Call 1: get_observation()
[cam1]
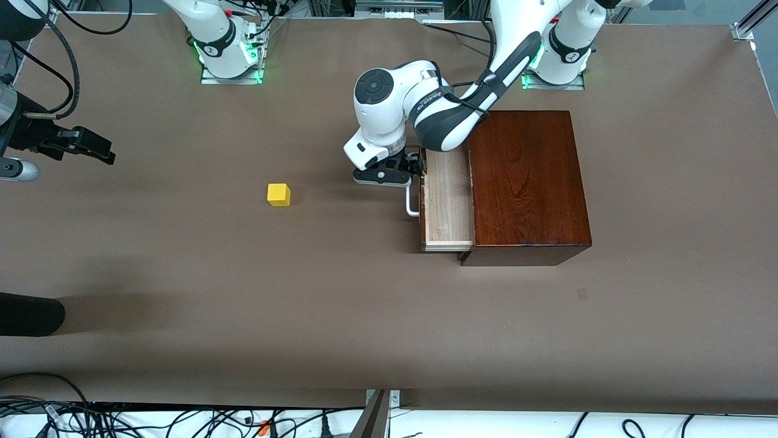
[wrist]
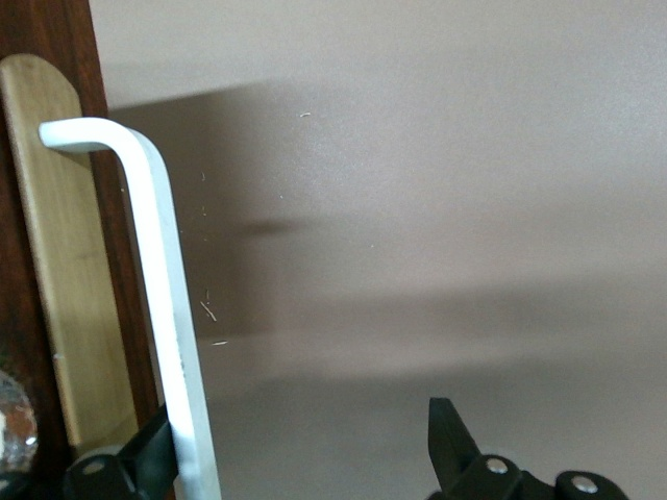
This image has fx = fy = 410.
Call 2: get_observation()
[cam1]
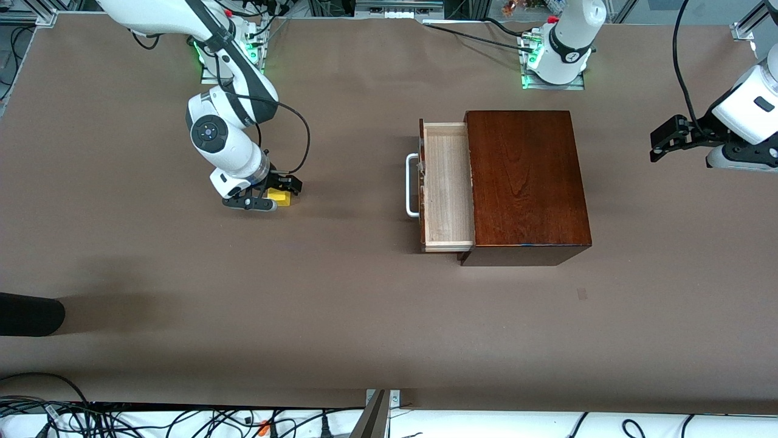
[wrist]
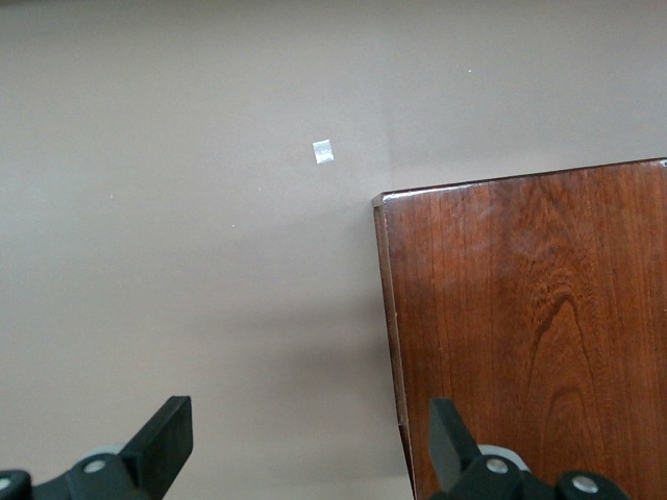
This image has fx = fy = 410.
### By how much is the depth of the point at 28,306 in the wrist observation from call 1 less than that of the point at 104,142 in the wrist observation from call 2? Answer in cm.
45.0 centimeters

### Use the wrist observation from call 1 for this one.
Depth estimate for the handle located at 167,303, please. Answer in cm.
12.4 centimeters

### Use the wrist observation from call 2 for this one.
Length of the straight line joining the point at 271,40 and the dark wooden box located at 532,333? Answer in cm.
49.1 centimeters

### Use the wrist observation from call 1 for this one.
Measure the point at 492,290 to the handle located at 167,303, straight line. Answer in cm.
20.9 centimeters

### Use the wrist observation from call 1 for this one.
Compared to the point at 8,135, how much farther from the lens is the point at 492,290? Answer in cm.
14.2 centimeters

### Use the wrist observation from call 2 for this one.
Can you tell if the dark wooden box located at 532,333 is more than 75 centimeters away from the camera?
No

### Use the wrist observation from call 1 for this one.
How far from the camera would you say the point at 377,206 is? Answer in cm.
26.6 centimeters

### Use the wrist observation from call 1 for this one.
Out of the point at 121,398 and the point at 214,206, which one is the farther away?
The point at 214,206

